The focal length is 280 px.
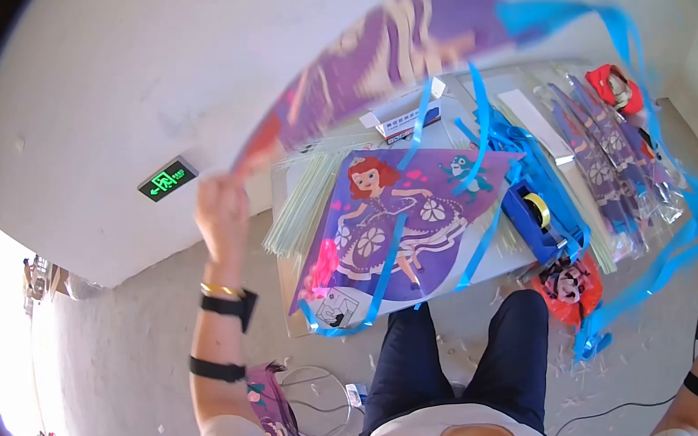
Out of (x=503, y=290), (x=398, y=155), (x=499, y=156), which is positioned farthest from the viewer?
(x=503, y=290)

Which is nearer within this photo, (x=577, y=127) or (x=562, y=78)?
(x=577, y=127)

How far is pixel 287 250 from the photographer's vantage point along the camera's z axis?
0.83 meters

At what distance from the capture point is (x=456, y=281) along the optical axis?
0.64 m

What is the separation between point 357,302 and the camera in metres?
0.70

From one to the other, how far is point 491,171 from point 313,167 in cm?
57.7

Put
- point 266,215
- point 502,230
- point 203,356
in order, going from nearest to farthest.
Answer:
point 203,356 → point 502,230 → point 266,215

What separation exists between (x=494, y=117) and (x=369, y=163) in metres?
0.47

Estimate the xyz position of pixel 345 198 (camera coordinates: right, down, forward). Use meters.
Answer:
(-0.012, -0.059, 0.831)

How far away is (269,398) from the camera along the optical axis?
2.185 feet

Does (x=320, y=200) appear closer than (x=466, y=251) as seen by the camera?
No

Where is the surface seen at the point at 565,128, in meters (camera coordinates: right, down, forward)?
(0.714, -0.323, 0.684)

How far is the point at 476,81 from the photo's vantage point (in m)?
0.49

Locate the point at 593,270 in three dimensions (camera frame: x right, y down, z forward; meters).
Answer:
(0.932, 0.194, 0.734)

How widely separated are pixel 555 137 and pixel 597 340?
0.92 m

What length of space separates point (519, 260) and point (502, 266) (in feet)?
0.17

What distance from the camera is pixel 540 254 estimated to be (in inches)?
22.17

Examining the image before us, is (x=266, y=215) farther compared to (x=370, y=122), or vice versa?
(x=266, y=215)

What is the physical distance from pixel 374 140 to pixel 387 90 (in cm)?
66.9

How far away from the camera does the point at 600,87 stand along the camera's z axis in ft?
2.06

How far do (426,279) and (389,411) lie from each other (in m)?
0.34

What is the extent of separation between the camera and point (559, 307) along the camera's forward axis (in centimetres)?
80.4

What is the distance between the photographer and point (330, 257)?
720 mm
